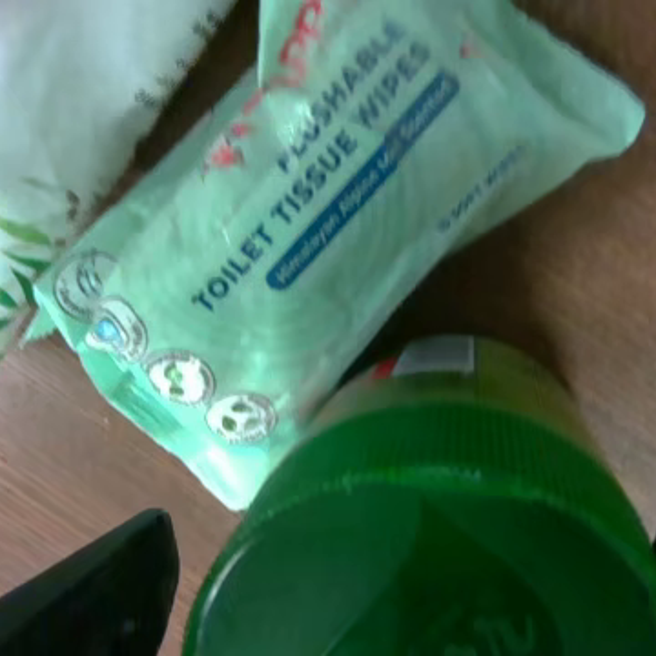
the green wipes packet located at [418, 112] along-axis distance ahead of gripper = 3.6 centimeters.
left-right and up-down from the gripper's centerline to the green wipes packet located at [418, 112] = 0.1 centimeters to the right; 6.2 centimeters up.
